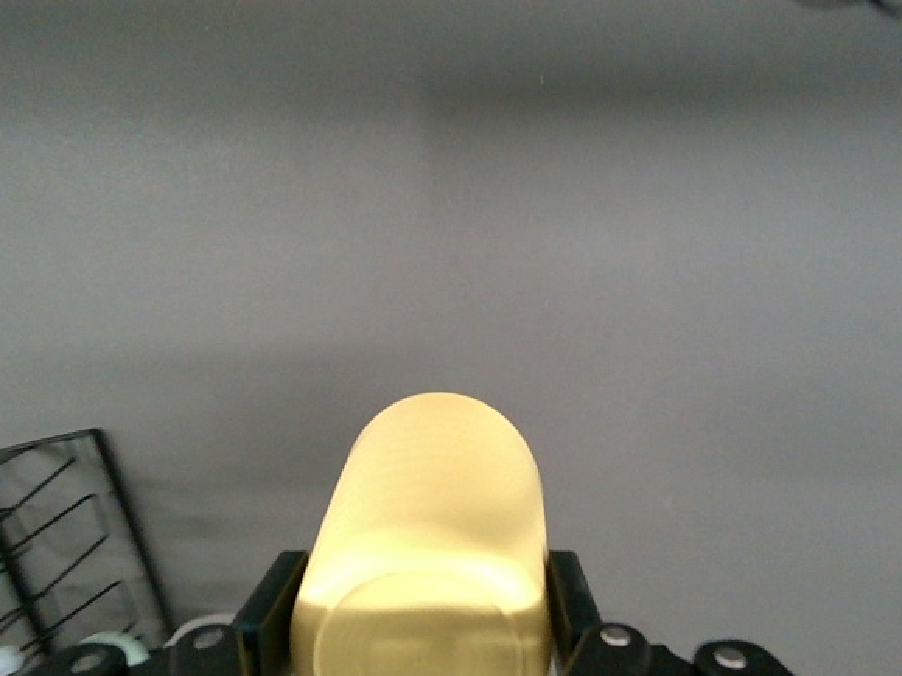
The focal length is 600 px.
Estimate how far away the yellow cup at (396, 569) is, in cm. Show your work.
True size ~ 5.7 cm
Opposite edges: (307, 569), (545, 569)
Apparent size = 545 - 307 = 238 px
Distance from the camera = focal length * true size / apparent size = 600 * 5.7 / 238 = 14.4 cm
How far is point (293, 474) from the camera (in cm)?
52.4
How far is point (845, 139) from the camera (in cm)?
43.8
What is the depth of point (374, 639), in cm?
13.5
